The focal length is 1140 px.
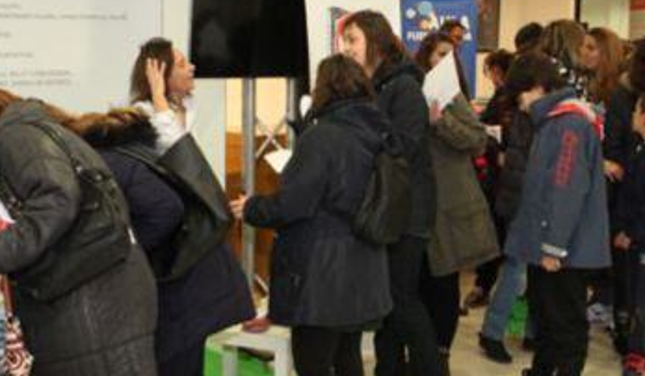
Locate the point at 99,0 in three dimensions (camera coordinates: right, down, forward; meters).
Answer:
(-1.02, -0.85, 5.19)

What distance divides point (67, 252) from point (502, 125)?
328 cm

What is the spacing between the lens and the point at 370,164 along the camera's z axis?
3.52 metres

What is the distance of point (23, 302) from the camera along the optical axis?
2.75 m

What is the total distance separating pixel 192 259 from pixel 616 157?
2633 millimetres

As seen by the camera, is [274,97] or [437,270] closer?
[437,270]

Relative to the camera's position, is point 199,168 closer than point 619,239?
Yes

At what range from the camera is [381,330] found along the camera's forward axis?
449 cm

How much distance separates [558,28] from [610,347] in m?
1.68

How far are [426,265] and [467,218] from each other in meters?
0.25

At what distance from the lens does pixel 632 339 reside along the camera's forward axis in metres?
5.06

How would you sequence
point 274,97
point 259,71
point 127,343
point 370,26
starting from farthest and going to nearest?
point 274,97
point 259,71
point 370,26
point 127,343

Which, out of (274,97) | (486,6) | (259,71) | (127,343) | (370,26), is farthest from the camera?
(486,6)

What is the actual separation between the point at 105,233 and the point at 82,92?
260 centimetres

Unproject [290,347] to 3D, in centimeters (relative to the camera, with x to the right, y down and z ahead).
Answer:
(-11, 55, 395)

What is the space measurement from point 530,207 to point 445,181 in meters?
0.57

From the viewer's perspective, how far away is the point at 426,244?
14.4 feet

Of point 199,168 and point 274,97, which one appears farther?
point 274,97

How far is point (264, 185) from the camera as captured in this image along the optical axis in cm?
578

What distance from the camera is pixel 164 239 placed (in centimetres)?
316

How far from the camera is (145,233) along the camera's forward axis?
3.11m

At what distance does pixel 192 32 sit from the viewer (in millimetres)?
4499

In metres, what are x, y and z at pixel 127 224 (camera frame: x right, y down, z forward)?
(-0.48, 0.09, 2.78)
